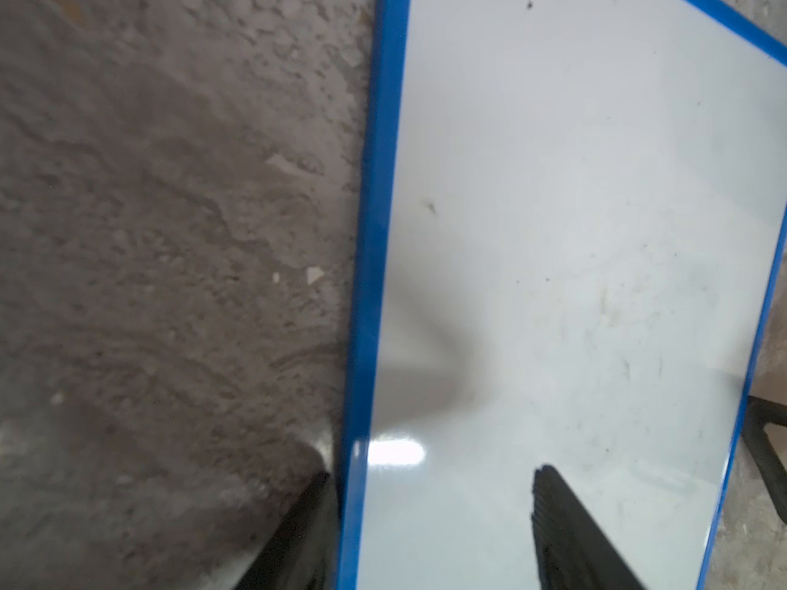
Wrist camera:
Input: Is the target, the blue-rimmed whiteboard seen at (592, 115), left or right of where the fingers are?
Output: Right
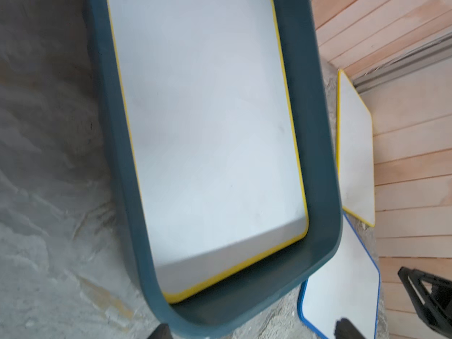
Input: Is the target, the teal storage box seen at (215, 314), left or right of where the fingers are?
Output: Left
